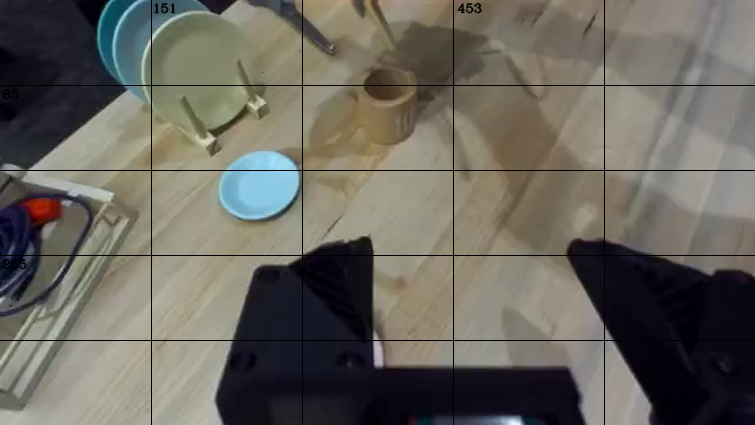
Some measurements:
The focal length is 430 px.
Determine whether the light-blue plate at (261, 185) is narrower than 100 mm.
yes

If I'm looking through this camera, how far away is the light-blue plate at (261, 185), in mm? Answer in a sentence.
From the viewpoint of this photo, the light-blue plate at (261, 185) is 430 mm away.

